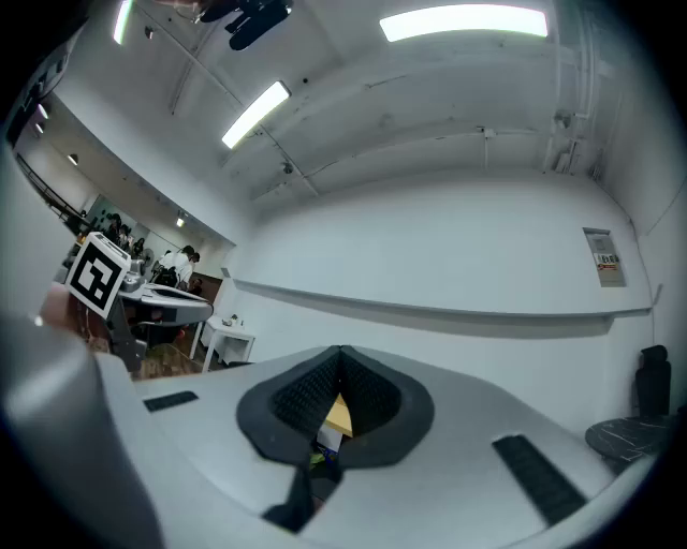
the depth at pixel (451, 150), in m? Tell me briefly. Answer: Roughly 1.3 m.
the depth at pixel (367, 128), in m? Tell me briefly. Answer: Roughly 1.5 m.
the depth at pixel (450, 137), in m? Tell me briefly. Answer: Roughly 1.2 m.
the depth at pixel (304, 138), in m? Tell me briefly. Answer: Roughly 1.8 m.
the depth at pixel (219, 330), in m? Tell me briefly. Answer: Roughly 1.6 m.
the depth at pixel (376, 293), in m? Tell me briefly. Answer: Roughly 1.3 m.
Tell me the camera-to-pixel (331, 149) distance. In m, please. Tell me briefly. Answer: Somewhere near 1.9 m.
